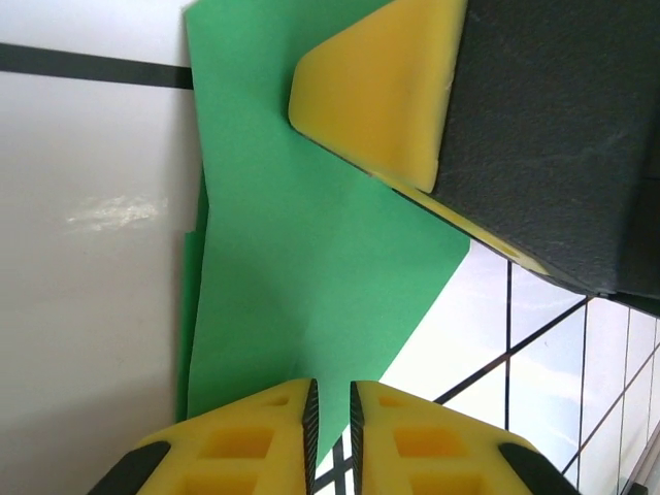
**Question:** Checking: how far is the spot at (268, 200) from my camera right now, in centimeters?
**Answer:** 9.0 centimeters

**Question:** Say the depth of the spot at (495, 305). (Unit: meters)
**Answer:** 0.165 meters

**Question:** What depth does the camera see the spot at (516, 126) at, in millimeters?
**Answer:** 63 millimeters

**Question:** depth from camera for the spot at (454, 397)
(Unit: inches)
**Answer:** 5.9 inches

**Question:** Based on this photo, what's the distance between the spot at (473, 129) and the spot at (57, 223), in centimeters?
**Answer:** 6.8 centimeters

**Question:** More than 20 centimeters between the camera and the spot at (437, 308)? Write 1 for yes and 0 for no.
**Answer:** 0

